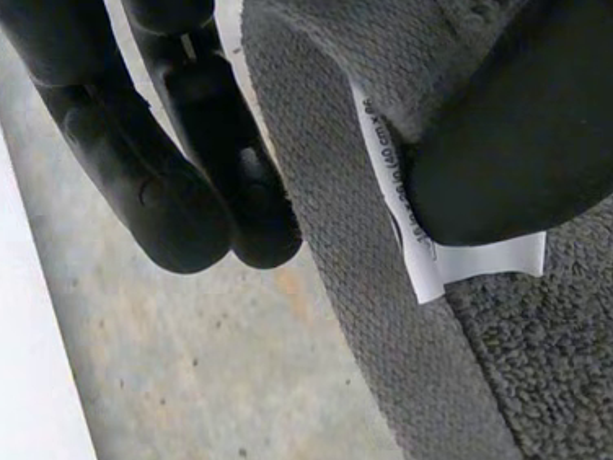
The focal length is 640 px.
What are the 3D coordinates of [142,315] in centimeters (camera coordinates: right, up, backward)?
(-15.0, -8.0, -60.3)

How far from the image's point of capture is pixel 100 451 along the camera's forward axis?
572mm

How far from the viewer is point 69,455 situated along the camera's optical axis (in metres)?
0.55

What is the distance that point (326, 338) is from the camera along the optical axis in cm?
55.1

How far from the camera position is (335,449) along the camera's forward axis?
0.52 meters

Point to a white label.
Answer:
[471,260]

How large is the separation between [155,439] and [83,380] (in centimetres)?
9.3

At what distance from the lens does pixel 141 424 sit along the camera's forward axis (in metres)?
0.57

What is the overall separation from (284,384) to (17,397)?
0.22 m

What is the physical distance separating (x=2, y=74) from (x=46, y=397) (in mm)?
365

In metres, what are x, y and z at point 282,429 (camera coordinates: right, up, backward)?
(-0.020, -0.169, -0.535)

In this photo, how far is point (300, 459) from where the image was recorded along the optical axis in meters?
0.52

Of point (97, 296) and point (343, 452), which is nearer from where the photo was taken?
point (343, 452)

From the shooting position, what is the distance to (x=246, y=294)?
0.58 m

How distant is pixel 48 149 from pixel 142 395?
0.28 m

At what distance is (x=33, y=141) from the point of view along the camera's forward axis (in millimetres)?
694
